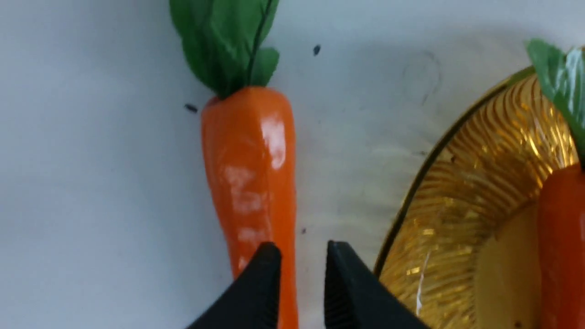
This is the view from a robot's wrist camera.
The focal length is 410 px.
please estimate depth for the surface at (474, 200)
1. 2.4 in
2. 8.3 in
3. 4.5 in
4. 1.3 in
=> 2
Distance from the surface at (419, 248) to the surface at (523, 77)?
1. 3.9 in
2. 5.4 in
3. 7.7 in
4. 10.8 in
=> 1
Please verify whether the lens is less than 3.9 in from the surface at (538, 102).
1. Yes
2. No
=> 2
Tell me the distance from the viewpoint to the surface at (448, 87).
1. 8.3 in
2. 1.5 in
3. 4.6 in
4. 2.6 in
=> 1
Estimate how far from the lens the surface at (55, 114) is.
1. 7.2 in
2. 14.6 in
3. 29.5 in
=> 1
